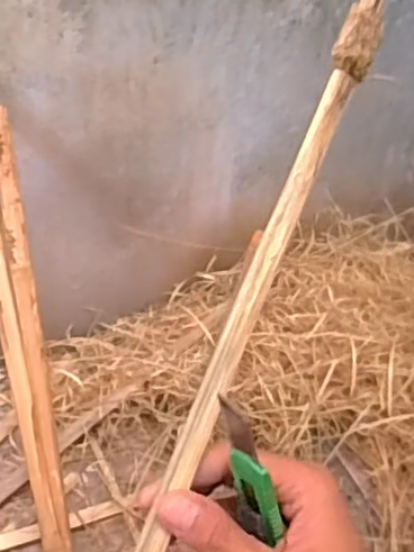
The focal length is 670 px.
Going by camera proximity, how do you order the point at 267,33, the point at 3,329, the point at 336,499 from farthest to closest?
the point at 267,33
the point at 3,329
the point at 336,499

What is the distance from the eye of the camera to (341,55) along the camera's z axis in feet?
1.219

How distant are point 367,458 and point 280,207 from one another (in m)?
0.818

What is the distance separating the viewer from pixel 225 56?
96.0 cm

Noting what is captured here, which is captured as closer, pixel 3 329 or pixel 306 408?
pixel 3 329

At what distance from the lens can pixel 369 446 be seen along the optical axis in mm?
1095

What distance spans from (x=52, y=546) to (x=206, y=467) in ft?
1.989

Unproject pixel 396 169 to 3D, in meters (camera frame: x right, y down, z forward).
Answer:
(0.352, -0.203, 1.310)

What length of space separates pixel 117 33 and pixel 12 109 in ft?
0.559

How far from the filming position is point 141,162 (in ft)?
3.332

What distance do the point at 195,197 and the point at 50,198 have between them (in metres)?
0.251

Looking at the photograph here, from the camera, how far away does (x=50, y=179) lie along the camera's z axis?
96.3cm

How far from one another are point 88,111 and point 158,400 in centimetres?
47.0

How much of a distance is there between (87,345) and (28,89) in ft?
1.660

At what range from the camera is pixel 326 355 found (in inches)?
43.33

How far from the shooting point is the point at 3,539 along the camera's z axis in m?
0.984

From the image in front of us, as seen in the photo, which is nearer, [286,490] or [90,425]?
[286,490]

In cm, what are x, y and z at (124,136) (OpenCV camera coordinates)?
(-12.2, -20.5, 97.0)

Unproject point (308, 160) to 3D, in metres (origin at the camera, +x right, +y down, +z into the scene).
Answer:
(0.054, -0.063, 0.369)

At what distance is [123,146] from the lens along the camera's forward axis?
981 mm

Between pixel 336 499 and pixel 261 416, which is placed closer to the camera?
pixel 336 499

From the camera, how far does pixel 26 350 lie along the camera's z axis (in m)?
0.878

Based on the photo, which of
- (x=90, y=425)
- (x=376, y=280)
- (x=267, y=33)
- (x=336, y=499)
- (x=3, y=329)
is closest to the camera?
(x=336, y=499)
